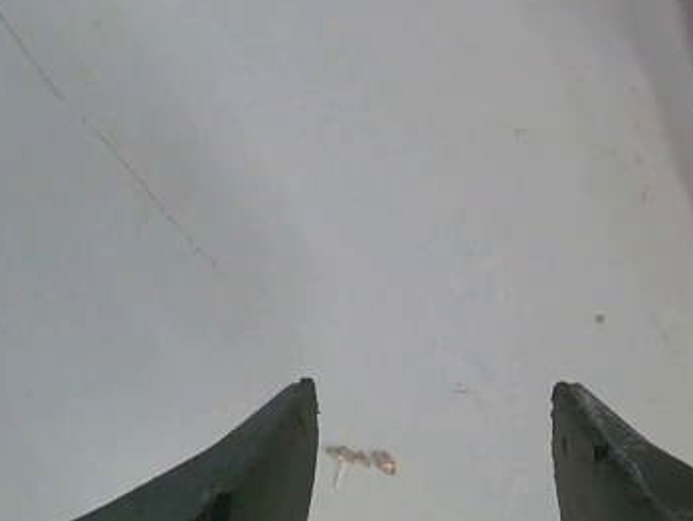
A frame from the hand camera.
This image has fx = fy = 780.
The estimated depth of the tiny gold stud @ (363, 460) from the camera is 295mm.
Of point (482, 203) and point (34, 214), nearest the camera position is point (34, 214).
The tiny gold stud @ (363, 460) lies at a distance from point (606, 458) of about 205mm.
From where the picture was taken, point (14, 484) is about 264mm away.
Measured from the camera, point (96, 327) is 271mm away.
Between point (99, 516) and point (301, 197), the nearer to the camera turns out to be point (99, 516).
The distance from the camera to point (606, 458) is 99mm.
